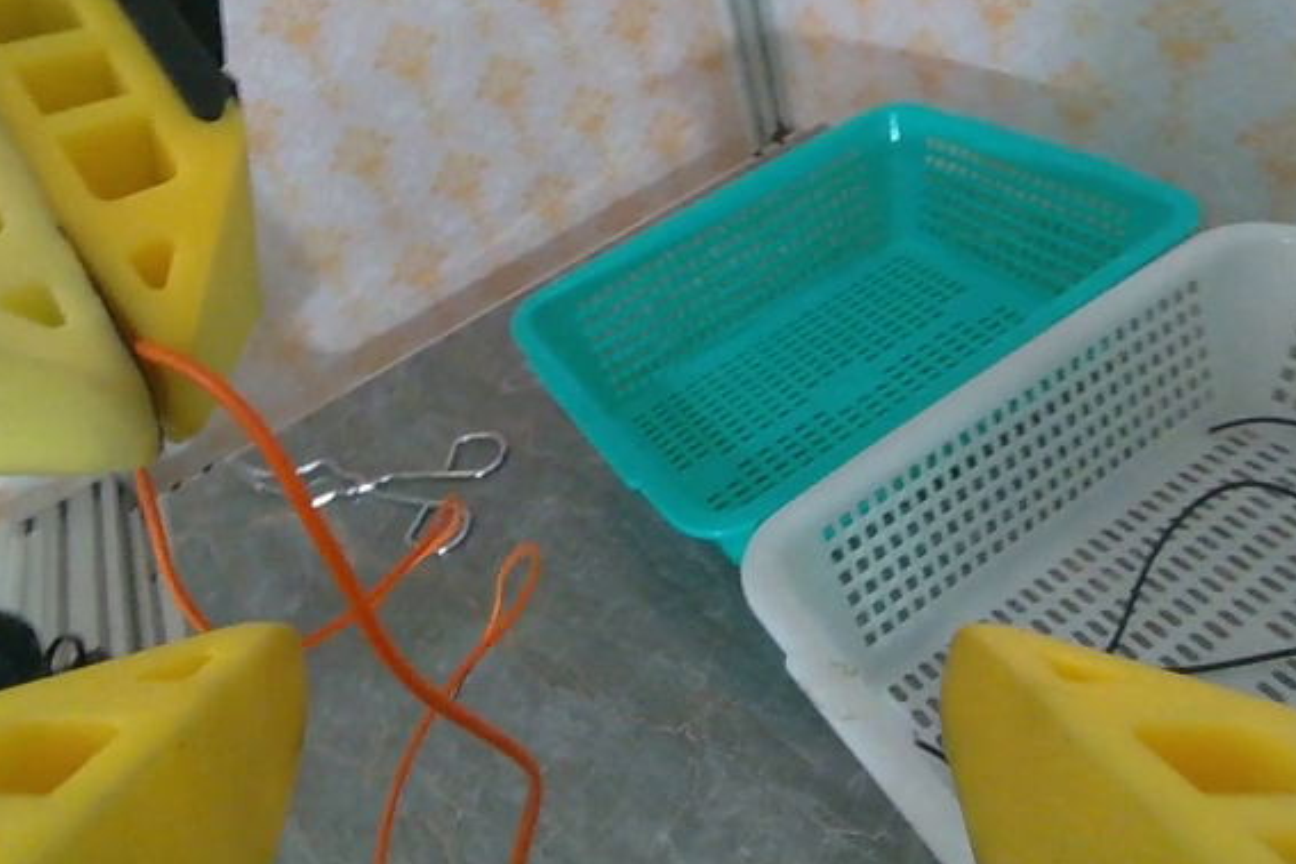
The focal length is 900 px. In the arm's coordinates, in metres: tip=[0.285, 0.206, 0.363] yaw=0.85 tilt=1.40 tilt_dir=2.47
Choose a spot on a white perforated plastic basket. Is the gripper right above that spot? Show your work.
White perforated plastic basket: pixel (979, 520)
Spot straight below the gripper: below the image
Offset right in the image: about 0.101 m
Offset up in the image: about 0.249 m
Image right, in the arm's axes = (cos(yaw), sin(yaw)) = (cos(0.85), sin(0.85)) = (0.660, 0.751)
Image up, in the arm's axes = (-sin(yaw), cos(yaw)) = (-0.751, 0.660)
Move = offset right * image right + offset up * image up = 0.101 * (0.660, 0.751) + 0.249 * (-0.751, 0.660) = (-0.120, 0.240) m
Target = tip + move = (0.285, 0.206) + (-0.120, 0.240) = (0.165, 0.446) m
Distance to move = sqrt((-0.120)^2 + 0.240^2) = 0.268 m
Lined up (within 0.02 m)? 0.268 >= 0.02, so no
